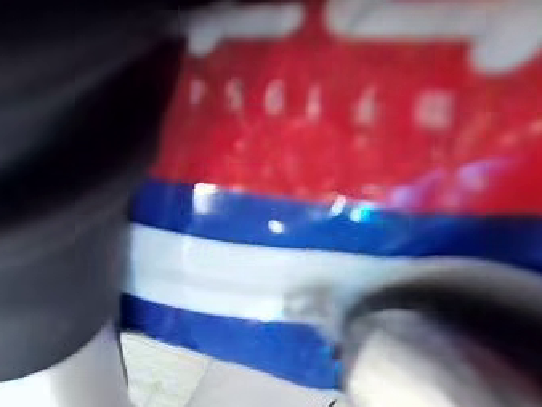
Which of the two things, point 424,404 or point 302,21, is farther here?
point 424,404

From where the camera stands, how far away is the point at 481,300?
0.07 meters

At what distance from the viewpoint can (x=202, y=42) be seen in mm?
69

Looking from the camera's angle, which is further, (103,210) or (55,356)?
(55,356)

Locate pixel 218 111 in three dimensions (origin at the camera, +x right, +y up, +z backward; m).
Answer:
(-0.008, 0.013, -0.071)

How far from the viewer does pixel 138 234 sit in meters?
0.08

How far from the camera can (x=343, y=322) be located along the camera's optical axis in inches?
3.17

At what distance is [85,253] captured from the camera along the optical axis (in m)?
0.07

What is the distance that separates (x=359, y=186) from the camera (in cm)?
7.3

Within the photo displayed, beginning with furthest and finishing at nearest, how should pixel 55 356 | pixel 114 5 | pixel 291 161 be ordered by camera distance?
pixel 55 356
pixel 291 161
pixel 114 5

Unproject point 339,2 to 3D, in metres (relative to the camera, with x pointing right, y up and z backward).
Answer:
(0.008, 0.024, -0.066)

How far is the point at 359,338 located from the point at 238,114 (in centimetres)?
3.8

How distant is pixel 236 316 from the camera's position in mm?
87

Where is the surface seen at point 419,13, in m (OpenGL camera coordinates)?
(0.016, 0.021, -0.063)

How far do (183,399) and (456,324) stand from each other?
57.9 centimetres

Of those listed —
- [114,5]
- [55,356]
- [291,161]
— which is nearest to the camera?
[114,5]

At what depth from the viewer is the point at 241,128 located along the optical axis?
0.240ft

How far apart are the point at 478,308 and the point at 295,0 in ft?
0.15

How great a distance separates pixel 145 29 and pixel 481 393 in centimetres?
7.6

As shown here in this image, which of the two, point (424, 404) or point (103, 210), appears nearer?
point (103, 210)

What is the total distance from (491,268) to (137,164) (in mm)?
48

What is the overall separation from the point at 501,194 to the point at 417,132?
0.040ft

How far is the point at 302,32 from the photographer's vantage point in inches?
2.73
